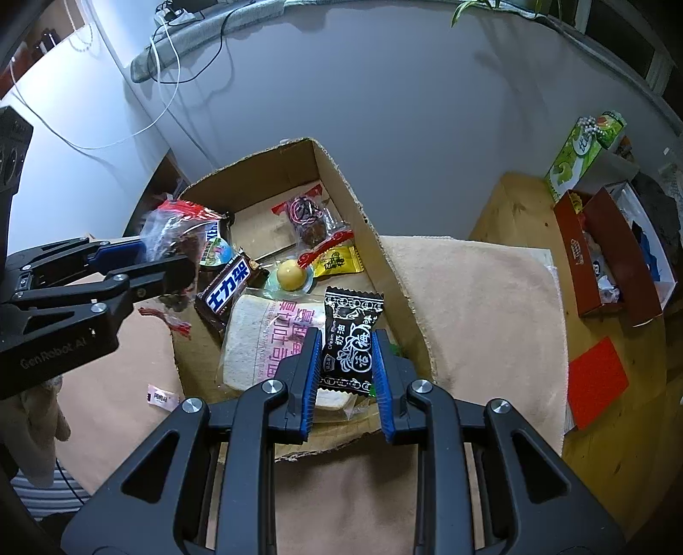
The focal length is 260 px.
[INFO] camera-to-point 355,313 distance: 118 mm.
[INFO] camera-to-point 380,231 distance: 927 mm.
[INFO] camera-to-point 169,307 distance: 128 mm.
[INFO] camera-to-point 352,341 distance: 113 mm.
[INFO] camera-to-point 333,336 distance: 114 mm.
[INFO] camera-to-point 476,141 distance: 514 mm.
